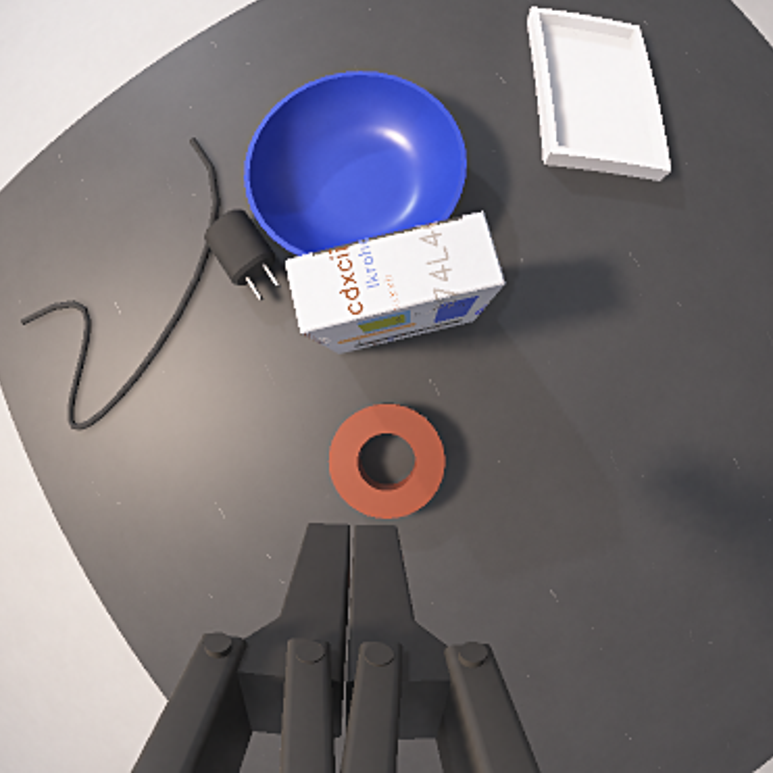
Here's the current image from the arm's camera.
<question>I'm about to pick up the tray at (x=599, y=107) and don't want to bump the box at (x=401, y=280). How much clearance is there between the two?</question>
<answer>about 9.4 centimeters</answer>
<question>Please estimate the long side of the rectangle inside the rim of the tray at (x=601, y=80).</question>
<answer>about 11.7 centimeters</answer>
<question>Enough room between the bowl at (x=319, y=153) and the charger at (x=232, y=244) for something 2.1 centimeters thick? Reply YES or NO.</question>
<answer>NO</answer>
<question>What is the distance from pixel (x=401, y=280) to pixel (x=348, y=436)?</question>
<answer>about 11.1 centimeters</answer>
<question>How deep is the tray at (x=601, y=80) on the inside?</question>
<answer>about 1.3 centimeters</answer>
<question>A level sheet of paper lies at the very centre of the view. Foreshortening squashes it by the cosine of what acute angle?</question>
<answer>about 3°</answer>
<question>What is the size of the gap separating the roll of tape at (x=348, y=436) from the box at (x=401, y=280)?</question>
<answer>about 3.4 centimeters</answer>
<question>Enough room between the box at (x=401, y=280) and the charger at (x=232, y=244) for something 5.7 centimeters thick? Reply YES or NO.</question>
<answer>NO</answer>
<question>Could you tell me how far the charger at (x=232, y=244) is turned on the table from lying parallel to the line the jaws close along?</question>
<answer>about 54°</answer>
